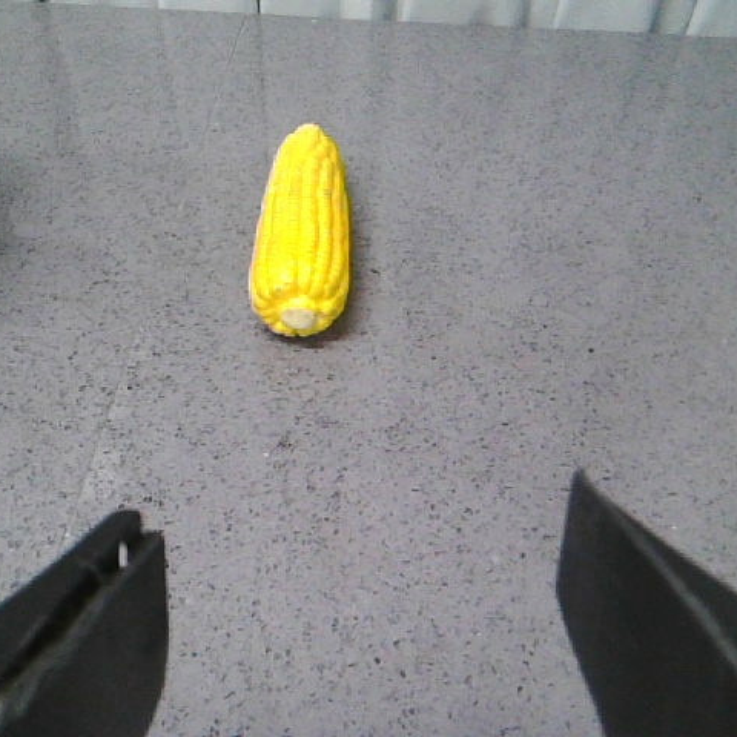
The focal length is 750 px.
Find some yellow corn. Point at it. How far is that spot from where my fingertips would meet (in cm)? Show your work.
Where the fingertips would meet: at (363, 558), depth ≈ 11.7 cm
Yellow corn: at (298, 269), depth ≈ 37.1 cm
Forward = object depth - fingertip depth = 37.1 - 11.7 = 25.4 cm
Right of the fingertips ≈ -2.5 cm
Down from the fingertips ≈ -7.2 cm
Straight-line distance = √(forward² + right² + down²) = √(25.4² + (-2.5)² + (-7.2)²) = 26.5 cm
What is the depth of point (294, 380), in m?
0.376
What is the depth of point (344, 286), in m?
0.382
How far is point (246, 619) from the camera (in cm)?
28.8
